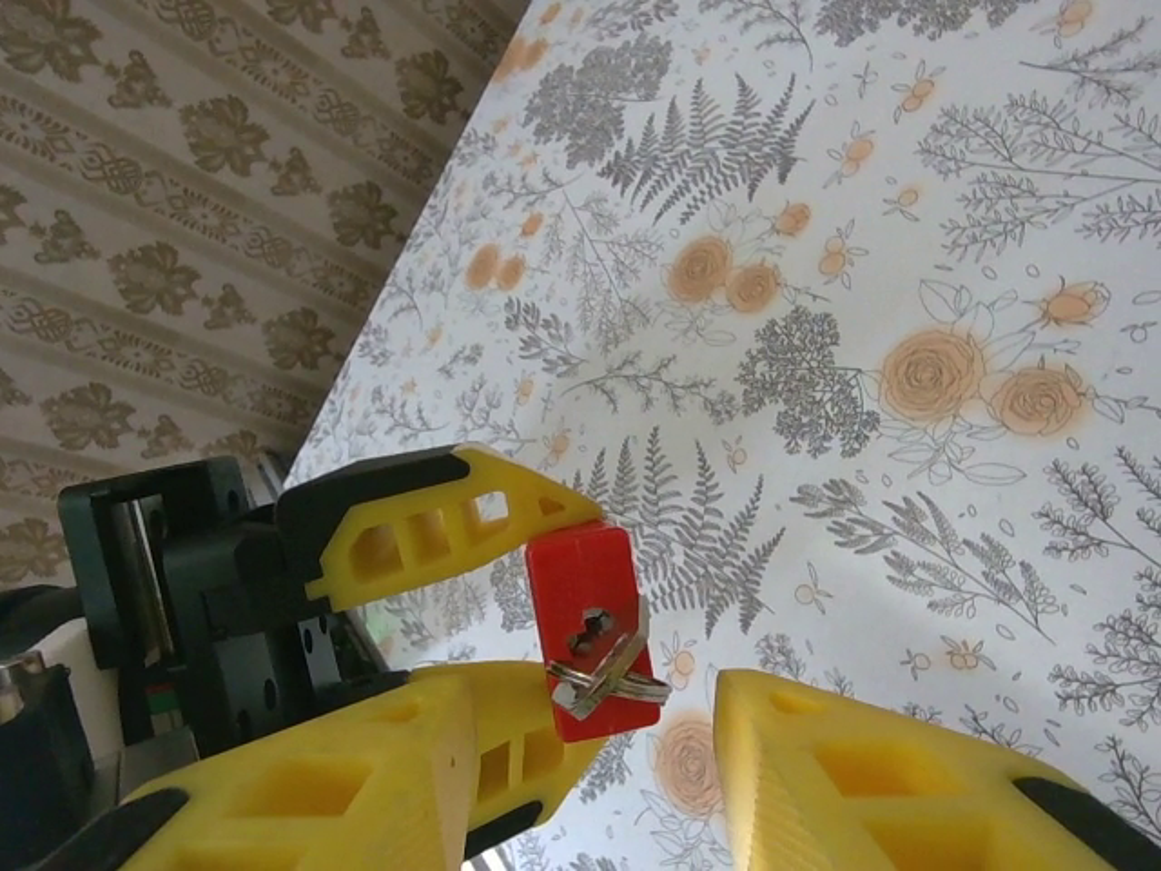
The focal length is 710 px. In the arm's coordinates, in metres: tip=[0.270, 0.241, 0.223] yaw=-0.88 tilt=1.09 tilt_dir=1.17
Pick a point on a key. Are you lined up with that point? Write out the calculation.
Key: pixel (608, 663)
Going straight down, the gripper lands at: (1008, 748)
Error right in the picture: about -0.023 m
Error up in the picture: about 0.011 m
Picture right, in the arm's axes = (cos(yaw), sin(yaw)) = (cos(-0.88), sin(-0.88)) = (0.637, -0.771)
Picture up, in the arm's axes = (-sin(yaw), cos(yaw)) = (0.771, 0.637)
Move = error right * picture right + error up * picture up = -0.023 * (0.637, -0.771) + 0.011 * (0.771, 0.637) = (-0.006, 0.025) m
Goal = tip + move = (0.270, 0.241) + (-0.006, 0.025) = (0.264, 0.266) m
Length of the move = sqrt((-0.006)^2 + 0.025^2) = 0.026 m
Lined up (within 0.02 m)? 0.026 >= 0.02, so no
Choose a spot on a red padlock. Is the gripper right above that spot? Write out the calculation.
Red padlock: pixel (585, 581)
Going straight down, the gripper lands at: (1008, 748)
Error right in the picture: about -0.024 m
Error up in the picture: about 0.026 m
Picture right, in the arm's axes = (cos(yaw), sin(yaw)) = (cos(-0.88), sin(-0.88)) = (0.637, -0.771)
Picture up, in the arm's axes = (-sin(yaw), cos(yaw)) = (0.771, 0.637)
Move = error right * picture right + error up * picture up = -0.024 * (0.637, -0.771) + 0.026 * (0.771, 0.637) = (0.005, 0.035) m
Goal = tip + move = (0.270, 0.241) + (0.005, 0.035) = (0.275, 0.276) m
Length of the move = sqrt(0.005^2 + 0.035^2) = 0.035 m
Lined up (within 0.02 m)? 0.035 >= 0.02, so no
